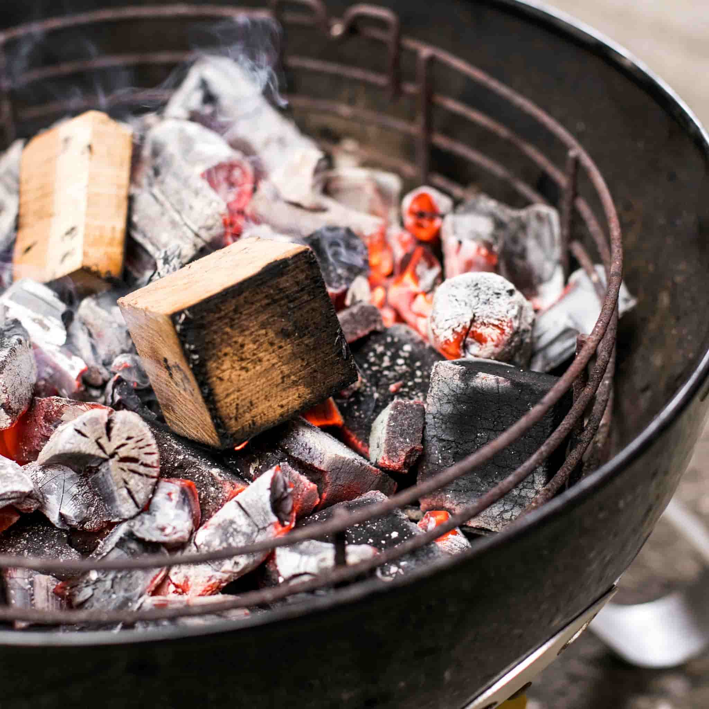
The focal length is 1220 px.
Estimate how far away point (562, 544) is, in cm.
40.0
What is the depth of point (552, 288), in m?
0.580
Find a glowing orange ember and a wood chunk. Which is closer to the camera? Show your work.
Glowing orange ember: pixel (422, 217), depth ~ 59.8 cm
Wood chunk: pixel (240, 340), depth ~ 44.1 cm
Comparison: 44.1 < 59.8
Closer to the camera: wood chunk
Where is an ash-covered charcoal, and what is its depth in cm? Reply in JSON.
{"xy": [479, 422], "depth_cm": 47.1}
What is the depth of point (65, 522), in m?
0.456
